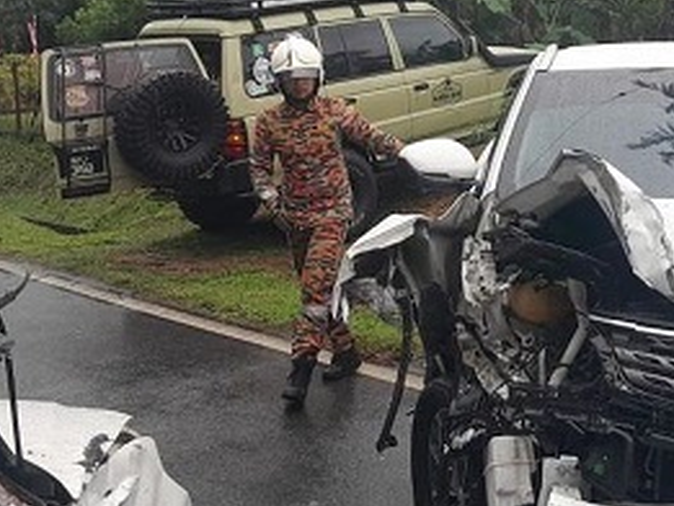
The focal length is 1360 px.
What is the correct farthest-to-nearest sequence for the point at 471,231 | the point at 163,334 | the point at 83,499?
the point at 163,334
the point at 471,231
the point at 83,499

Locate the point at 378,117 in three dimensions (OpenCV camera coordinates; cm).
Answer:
(37, -120, 1209)

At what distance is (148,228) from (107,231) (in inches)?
26.4

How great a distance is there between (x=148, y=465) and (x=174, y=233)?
10.1 m

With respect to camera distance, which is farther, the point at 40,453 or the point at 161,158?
the point at 161,158

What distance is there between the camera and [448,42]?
41.6ft

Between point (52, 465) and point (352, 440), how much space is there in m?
2.92

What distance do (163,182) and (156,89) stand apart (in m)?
0.74

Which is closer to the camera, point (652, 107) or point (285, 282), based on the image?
point (652, 107)

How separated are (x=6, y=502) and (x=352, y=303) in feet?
6.41

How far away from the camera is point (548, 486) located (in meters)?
3.07

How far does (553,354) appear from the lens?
3448 mm

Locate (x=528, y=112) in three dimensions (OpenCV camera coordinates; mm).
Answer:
(647, -477, 4567)

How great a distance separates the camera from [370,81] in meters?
12.1

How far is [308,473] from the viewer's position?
18.7ft

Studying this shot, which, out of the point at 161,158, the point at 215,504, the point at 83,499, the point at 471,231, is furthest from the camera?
the point at 161,158

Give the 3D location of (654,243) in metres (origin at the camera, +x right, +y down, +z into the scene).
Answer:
(0.71, -0.02, 2.98)

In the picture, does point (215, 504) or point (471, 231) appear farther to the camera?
point (215, 504)

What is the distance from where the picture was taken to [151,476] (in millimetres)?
3348

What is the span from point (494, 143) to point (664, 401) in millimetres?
1779

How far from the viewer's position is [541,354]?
3475 mm

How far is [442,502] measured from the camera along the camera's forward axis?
4230 mm

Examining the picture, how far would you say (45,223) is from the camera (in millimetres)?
15879
